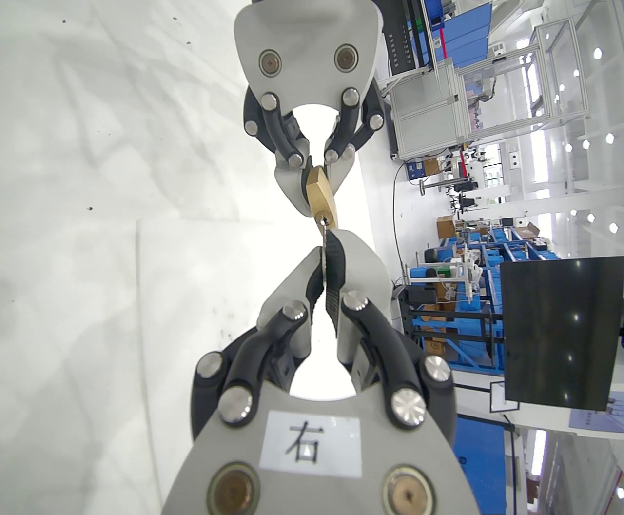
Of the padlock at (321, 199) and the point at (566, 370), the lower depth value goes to the padlock at (321, 199).
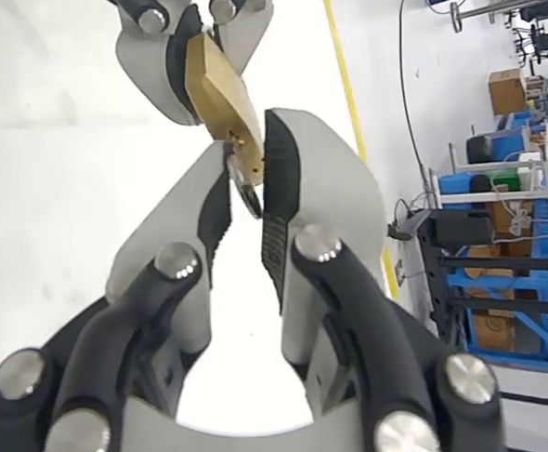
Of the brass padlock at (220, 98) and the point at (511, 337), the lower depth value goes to the brass padlock at (220, 98).
